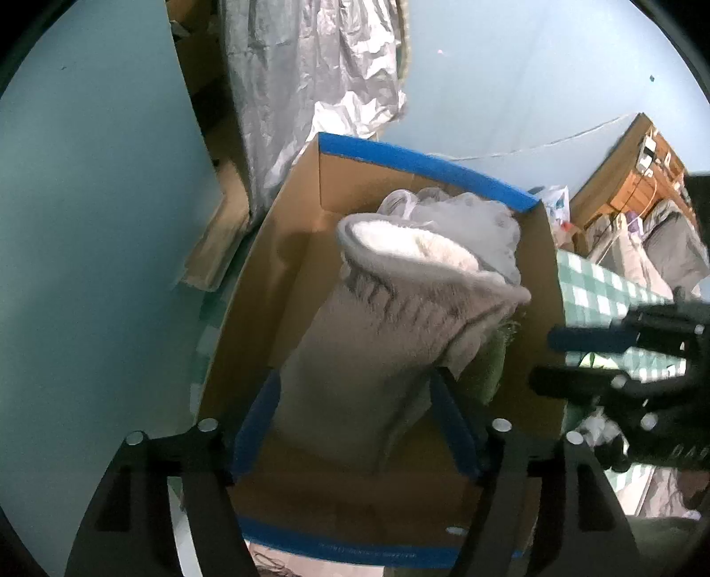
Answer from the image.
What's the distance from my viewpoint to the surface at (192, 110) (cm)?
16 centimetres
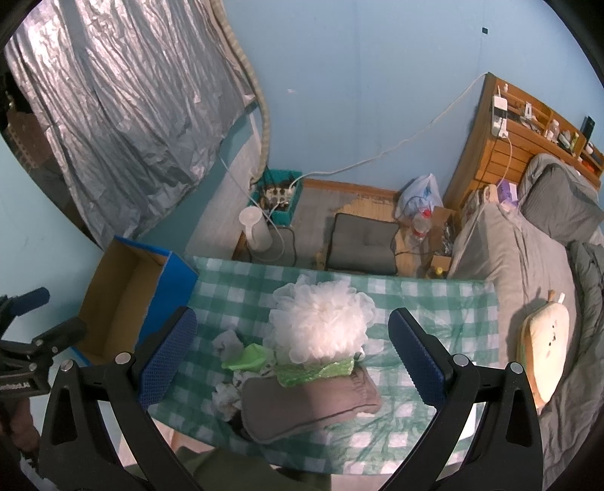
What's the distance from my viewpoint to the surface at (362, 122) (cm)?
104 centimetres
